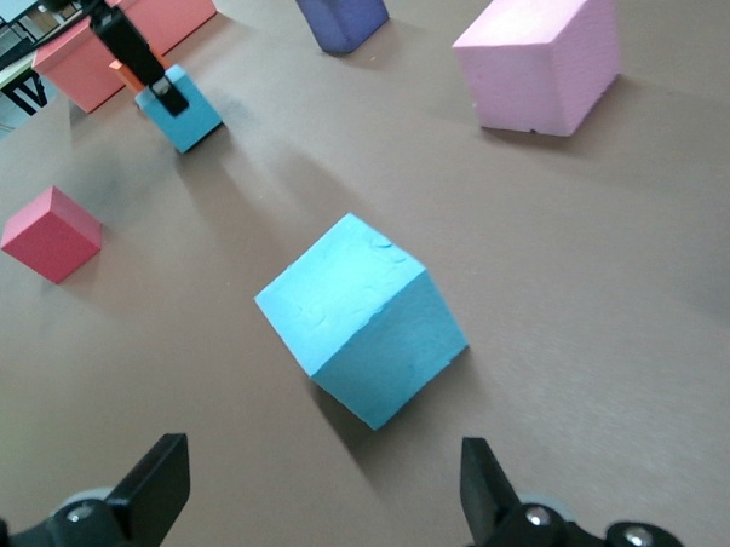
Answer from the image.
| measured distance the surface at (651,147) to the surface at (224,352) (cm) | 28 |
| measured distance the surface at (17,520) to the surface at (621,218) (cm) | 40 |
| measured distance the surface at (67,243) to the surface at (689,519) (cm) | 52 |
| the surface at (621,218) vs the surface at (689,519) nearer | surface at (689,519) |
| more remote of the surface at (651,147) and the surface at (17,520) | surface at (17,520) |
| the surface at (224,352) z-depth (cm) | 30 |
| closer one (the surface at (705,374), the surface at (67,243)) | surface at (705,374) |
